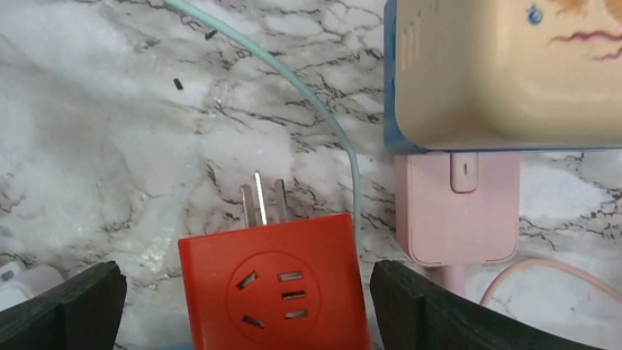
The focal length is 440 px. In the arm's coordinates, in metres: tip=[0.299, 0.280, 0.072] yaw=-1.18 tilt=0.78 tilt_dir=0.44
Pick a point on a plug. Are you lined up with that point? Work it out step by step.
Plug: pixel (276, 302)
Where the gripper would land, going straight down: (247, 272)
Gap right in the image ≈ 0.010 m
Gap up in the image ≈ -0.009 m
Image right, in the arm's axes = (cos(yaw), sin(yaw)) = (cos(-1.18), sin(-1.18)) = (0.381, -0.925)
Image up, in the arm's axes = (-sin(yaw), cos(yaw)) = (0.925, 0.381)
Move = gap right × image right + gap up × image up = 0.010 × (0.381, -0.925) + (-0.009) × (0.925, 0.381) = (-0.005, -0.013) m
New position = tip + move = (0.299, 0.280) + (-0.005, -0.013) = (0.294, 0.267) m
Length of the move = √((-0.005)² + (-0.013)²) = 0.014 m
Lined up (within 0.02 m)? 0.014 < 0.02, so yes
